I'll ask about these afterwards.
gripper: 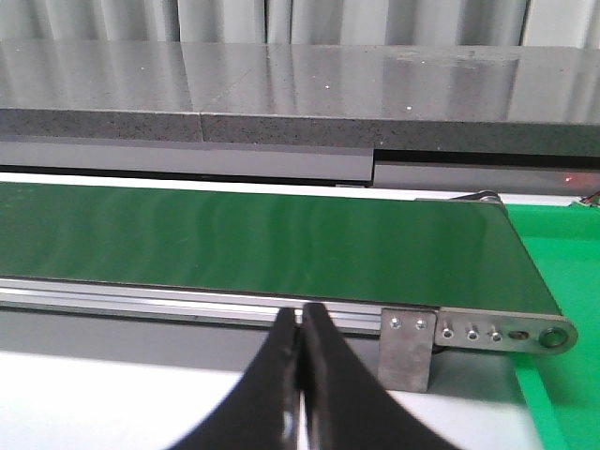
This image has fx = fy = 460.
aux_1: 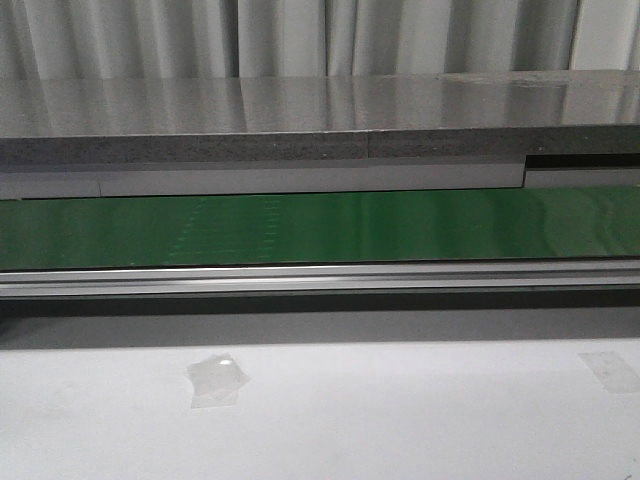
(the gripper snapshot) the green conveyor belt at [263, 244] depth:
358 mm.
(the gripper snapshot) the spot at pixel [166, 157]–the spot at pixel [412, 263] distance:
415 mm.
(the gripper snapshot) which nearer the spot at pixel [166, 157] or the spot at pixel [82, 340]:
The spot at pixel [82, 340].
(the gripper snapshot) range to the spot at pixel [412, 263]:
332 mm.
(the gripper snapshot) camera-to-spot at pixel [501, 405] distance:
310 mm.
